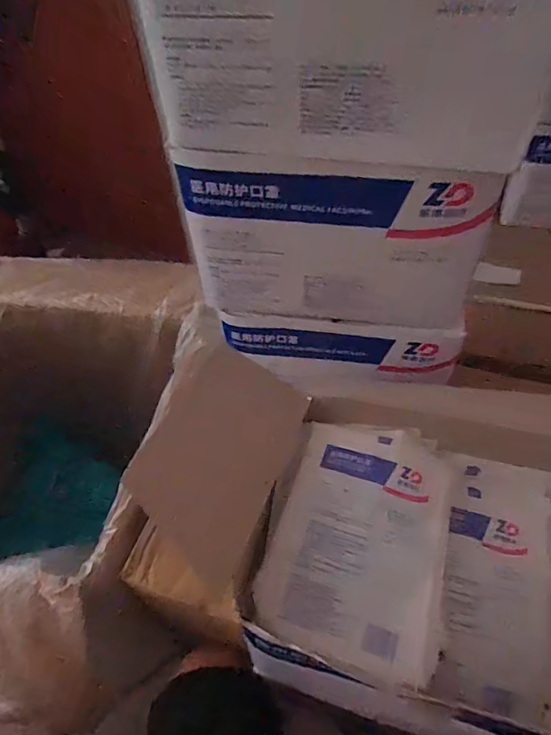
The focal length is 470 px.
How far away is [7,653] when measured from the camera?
0.515 meters

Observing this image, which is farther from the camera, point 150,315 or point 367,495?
point 150,315

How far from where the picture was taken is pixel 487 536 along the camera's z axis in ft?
1.298

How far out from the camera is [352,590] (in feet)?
1.165

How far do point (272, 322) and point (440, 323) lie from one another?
0.173 meters

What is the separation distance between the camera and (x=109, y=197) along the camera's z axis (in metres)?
1.306

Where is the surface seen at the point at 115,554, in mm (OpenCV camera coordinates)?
(-175, 205, 512)

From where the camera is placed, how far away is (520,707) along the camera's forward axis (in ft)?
1.178

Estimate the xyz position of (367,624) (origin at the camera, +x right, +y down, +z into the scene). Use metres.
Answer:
(0.067, 0.187, 0.340)

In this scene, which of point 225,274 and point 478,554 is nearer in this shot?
point 478,554

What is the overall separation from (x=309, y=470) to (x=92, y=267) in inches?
27.27

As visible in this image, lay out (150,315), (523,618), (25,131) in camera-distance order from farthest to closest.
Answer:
1. (25,131)
2. (150,315)
3. (523,618)

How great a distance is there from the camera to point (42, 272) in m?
0.896

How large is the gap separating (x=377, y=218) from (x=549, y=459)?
279 millimetres

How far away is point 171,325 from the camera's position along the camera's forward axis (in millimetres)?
750

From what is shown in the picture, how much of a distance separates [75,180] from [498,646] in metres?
1.305

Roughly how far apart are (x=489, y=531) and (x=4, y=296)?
816 millimetres

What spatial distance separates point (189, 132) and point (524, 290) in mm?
651

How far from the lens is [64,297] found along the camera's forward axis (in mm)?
803

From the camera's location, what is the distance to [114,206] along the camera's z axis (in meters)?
1.327

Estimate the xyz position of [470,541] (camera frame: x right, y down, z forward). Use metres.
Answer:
(0.164, 0.146, 0.393)

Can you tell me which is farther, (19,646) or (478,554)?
(19,646)

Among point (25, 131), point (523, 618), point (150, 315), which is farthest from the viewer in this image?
point (25, 131)
